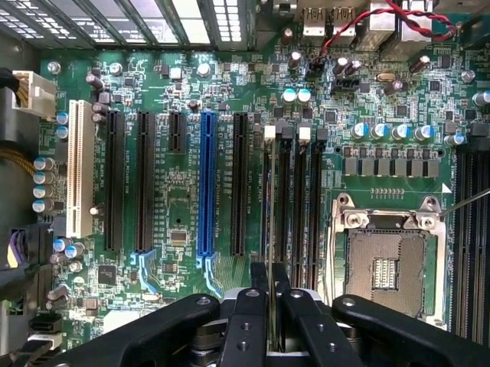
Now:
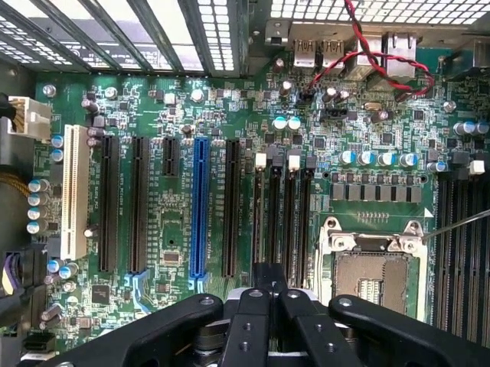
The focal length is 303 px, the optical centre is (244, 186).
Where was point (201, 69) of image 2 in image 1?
[208, 41]
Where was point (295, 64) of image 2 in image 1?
[305, 33]
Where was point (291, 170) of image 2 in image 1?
[301, 143]
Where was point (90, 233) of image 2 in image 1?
[96, 211]
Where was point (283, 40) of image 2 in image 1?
[292, 6]
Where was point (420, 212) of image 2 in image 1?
[438, 187]
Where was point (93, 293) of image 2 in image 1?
[99, 274]
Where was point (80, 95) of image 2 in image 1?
[85, 72]
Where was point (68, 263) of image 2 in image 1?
[74, 242]
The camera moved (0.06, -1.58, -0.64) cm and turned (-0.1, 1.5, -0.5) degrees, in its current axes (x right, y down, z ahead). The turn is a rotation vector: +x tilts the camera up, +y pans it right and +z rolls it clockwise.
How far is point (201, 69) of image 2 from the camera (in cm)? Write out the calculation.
Same point in image 1: (208, 41)
Lens distortion: small
With the camera's turn undone = (208, 41) rotated by (0.1, -1.5, 0.5) degrees = (201, 40)
Shift in y = 40 − 69 = -29 px
Pixels from centre = 40 − 186 = -146 px
Depth = (focal length × move down − pixels from centre × move ahead) / shift = (303 × (-1.58) − (-146) × (-0.64)) / (-29) = (-478.74 − 93.44) / (-29) = -572.18 / (-29) = 19.7 cm
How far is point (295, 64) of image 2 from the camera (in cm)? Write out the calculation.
Same point in image 1: (305, 33)
Lens distortion: small
With the camera's turn undone = (305, 33) rotated by (0.1, -1.5, 0.5) degrees = (298, 34)
Shift in y = 34 − 64 = -30 px
Pixels from centre = 34 − 186 = -152 px
Depth = (focal length × move down − pixels from centre × move ahead) / shift = (303 × (-1.58) − (-152) × (-0.64)) / (-30) = (-478.74 − 97.28) / (-30) = -576.02 / (-30) = 19.2 cm
